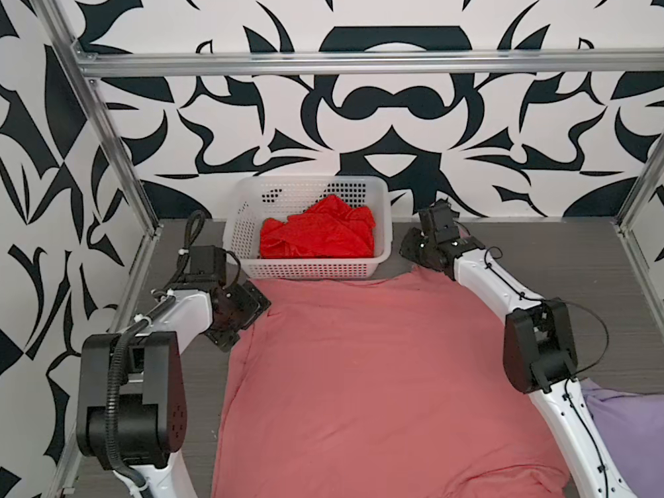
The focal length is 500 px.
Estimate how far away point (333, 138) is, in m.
1.106
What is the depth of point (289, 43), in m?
0.945
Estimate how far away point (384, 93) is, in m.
1.033
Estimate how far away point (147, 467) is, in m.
0.529
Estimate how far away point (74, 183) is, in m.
0.982
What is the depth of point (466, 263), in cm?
86.3
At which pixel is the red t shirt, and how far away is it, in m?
(331, 226), 1.143 m
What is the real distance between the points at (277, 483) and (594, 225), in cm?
95.0
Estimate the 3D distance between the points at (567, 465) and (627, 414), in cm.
26.3
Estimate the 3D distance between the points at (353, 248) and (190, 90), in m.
0.467
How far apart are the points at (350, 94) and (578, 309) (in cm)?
62.2
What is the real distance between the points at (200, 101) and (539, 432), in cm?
91.8
